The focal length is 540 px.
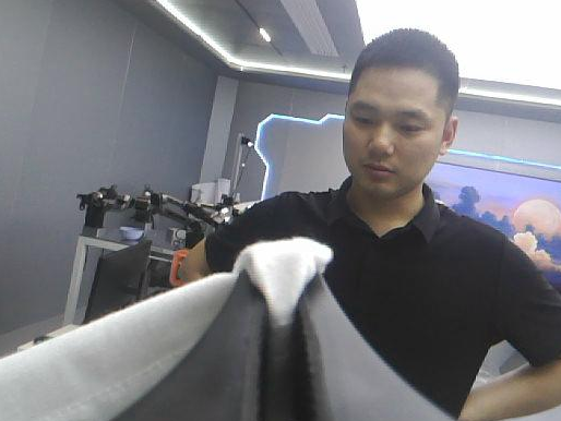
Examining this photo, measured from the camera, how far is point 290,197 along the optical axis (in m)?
1.025

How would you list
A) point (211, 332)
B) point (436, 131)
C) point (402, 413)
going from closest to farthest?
point (402, 413) < point (211, 332) < point (436, 131)

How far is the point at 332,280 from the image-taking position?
888 mm

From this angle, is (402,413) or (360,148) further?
(360,148)

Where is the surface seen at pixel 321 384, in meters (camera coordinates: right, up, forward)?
(0.006, -0.024, 0.078)

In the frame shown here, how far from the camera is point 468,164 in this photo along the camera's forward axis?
14.284ft

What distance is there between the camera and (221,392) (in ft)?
0.245

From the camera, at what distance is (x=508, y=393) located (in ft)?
2.842

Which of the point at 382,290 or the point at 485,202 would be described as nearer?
the point at 382,290

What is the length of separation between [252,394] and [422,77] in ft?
2.555

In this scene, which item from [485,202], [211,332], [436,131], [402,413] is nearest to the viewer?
[402,413]

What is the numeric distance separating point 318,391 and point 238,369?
12mm

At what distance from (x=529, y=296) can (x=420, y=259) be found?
0.547 feet

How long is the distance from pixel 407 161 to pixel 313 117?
4.806 meters

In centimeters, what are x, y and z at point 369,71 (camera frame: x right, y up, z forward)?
(13.7, 21.4, 81.7)

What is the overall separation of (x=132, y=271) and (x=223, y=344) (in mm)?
3015

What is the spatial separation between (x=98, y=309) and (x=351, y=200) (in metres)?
1.961

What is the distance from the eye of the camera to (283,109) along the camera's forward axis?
566.5 centimetres

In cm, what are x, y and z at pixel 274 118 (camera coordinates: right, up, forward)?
(-6.4, 98.3, 568.2)

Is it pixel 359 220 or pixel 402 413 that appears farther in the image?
pixel 359 220

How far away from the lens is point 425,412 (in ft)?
0.232

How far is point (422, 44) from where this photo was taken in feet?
2.609

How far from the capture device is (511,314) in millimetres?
842
